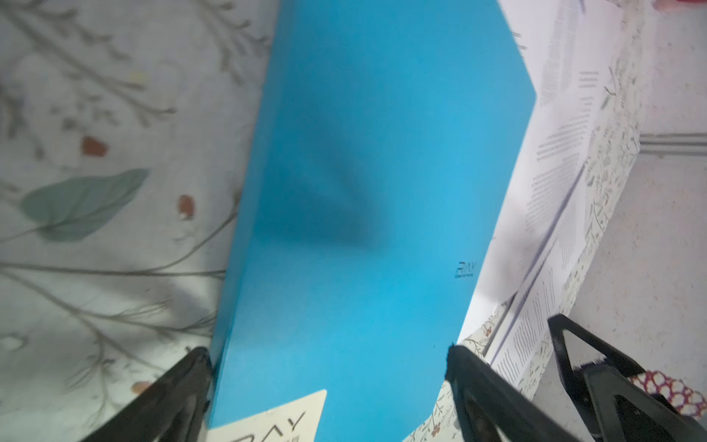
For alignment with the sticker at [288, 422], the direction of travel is left.
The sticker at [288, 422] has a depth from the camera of 0.138 meters.
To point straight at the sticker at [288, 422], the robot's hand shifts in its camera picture down.
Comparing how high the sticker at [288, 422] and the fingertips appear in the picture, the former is lower.
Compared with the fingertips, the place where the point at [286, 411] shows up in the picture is lower.
